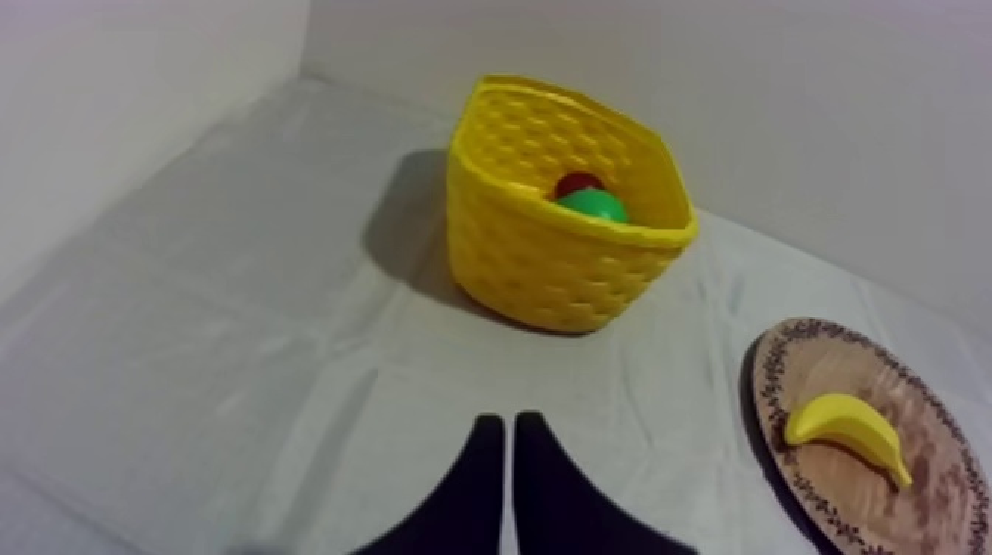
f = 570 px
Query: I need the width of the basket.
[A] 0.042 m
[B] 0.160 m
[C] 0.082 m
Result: [B] 0.160 m
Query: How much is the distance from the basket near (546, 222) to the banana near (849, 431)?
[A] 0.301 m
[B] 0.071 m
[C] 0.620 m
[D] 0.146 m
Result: [A] 0.301 m
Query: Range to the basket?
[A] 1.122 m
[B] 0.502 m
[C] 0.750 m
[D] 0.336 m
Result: [D] 0.336 m
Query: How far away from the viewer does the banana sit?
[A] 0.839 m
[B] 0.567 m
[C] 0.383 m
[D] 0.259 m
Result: [C] 0.383 m
